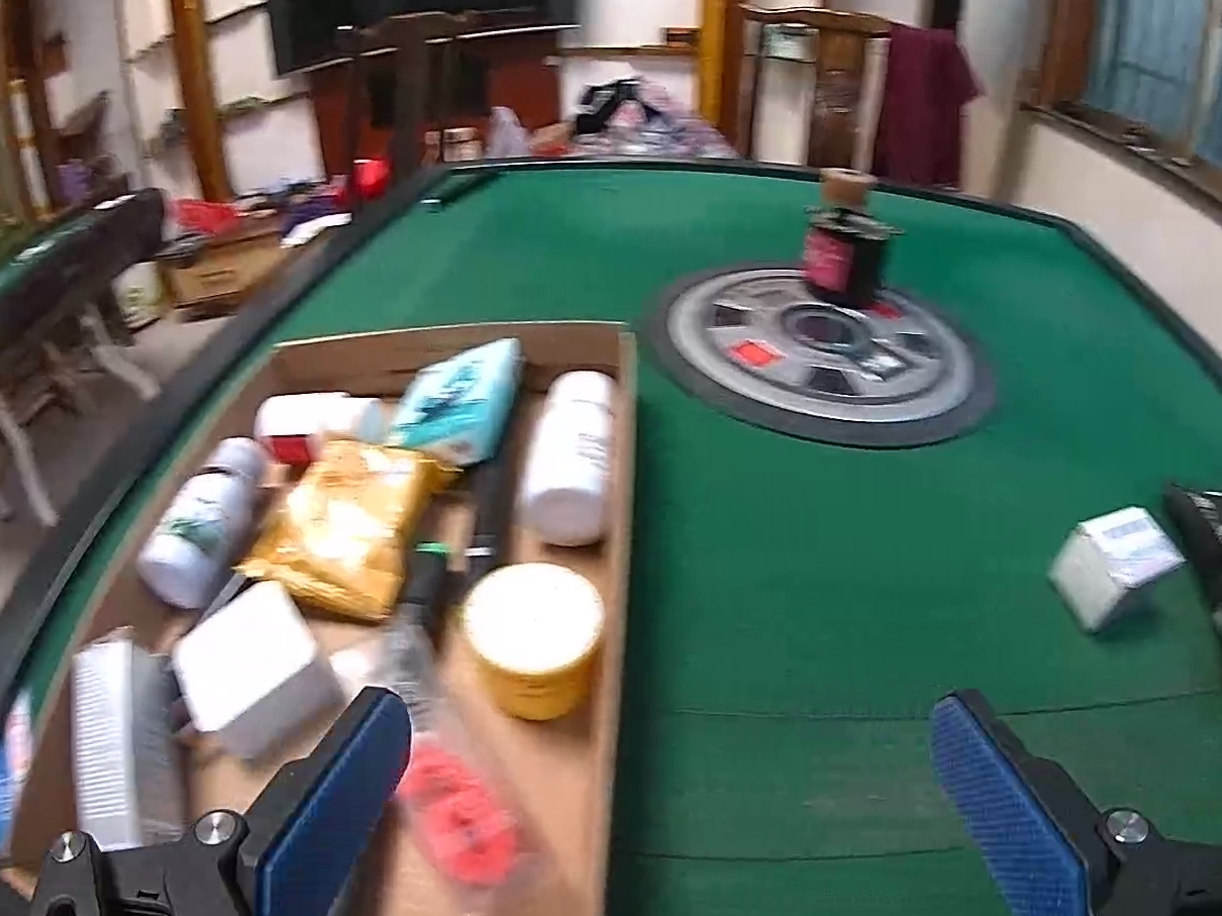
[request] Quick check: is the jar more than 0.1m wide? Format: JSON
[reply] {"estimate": false}
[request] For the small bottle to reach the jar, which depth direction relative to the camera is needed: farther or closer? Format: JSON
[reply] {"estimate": "closer"}
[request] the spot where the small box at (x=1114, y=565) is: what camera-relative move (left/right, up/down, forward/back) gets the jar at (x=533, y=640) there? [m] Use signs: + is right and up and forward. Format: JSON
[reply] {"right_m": 0.212, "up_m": 0.015, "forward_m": 0.029}
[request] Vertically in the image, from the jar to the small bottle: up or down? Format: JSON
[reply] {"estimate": "up"}
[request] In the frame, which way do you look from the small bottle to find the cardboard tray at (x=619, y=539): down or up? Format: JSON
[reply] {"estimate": "down"}
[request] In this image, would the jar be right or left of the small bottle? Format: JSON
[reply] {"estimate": "left"}
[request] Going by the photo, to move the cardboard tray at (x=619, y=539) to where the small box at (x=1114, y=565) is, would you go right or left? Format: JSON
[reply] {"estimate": "right"}
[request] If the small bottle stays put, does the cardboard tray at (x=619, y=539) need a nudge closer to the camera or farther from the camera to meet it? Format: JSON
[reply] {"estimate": "farther"}
